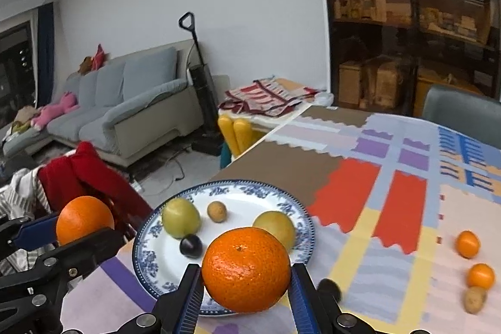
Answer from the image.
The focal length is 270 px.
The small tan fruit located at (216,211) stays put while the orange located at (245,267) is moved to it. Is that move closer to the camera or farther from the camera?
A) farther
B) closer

A

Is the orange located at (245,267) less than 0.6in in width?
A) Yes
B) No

B

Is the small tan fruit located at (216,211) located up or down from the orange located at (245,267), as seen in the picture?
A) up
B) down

A

